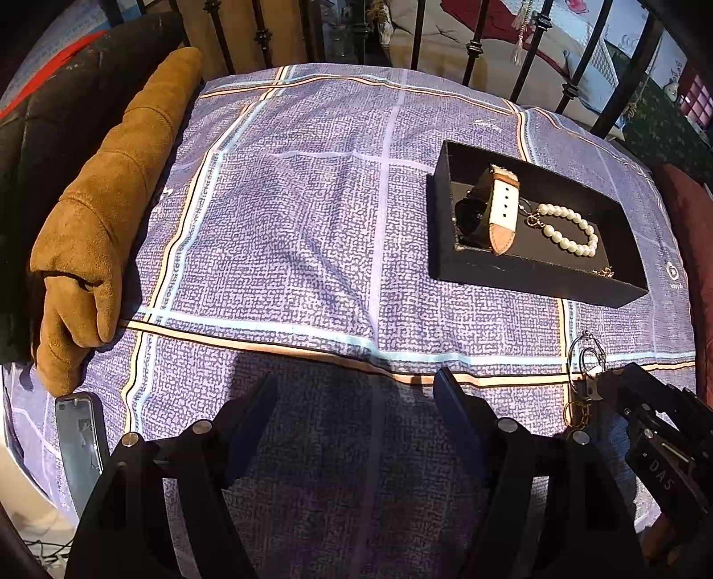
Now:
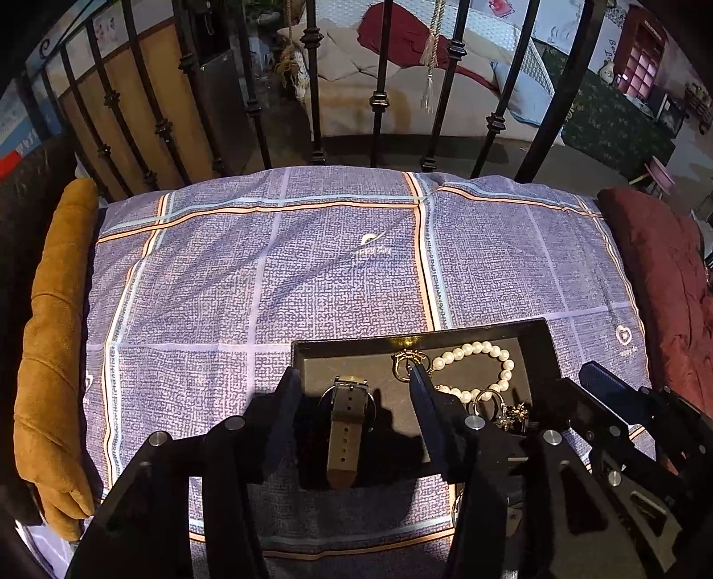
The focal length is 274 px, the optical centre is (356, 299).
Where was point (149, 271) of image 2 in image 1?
[269, 108]
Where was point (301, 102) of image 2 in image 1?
[385, 49]
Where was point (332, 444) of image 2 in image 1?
[495, 198]
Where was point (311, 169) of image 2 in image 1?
[425, 75]
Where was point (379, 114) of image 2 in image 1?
[472, 58]
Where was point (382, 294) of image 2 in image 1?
hidden
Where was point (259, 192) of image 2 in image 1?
[383, 75]
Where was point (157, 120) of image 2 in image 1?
[259, 28]
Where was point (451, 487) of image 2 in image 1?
[561, 325]
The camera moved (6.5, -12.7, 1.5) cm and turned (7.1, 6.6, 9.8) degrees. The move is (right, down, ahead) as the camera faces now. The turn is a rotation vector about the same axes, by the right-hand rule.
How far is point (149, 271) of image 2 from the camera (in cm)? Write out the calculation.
Same point in image 1: (269, 108)
Lens distortion: too large to triangulate
Depth by eye ≈ 22.7 cm
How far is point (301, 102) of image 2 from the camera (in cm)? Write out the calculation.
Same point in image 1: (385, 49)
Lens distortion: too large to triangulate
Depth by eye ≈ 77.1 cm
